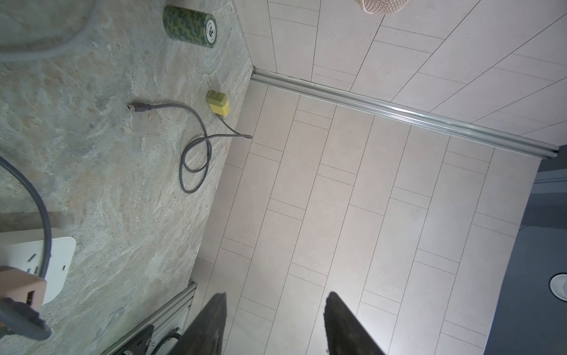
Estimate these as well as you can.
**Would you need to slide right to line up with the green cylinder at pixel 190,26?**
nope

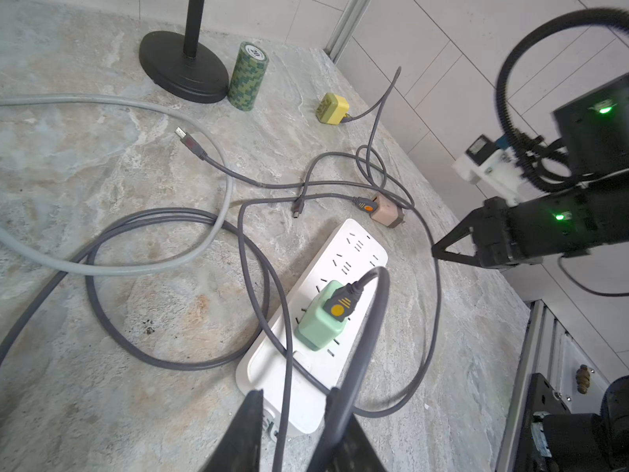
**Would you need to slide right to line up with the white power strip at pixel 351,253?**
yep

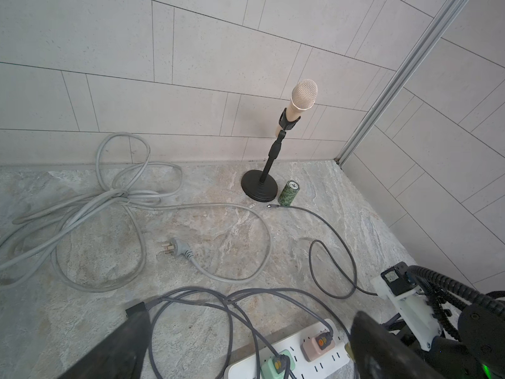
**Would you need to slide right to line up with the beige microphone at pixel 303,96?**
yep

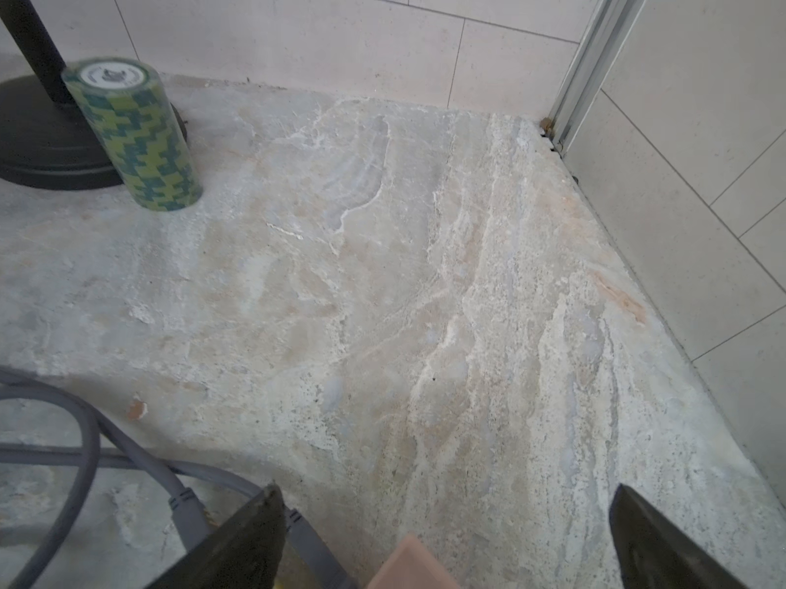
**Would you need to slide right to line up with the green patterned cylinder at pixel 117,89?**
nope

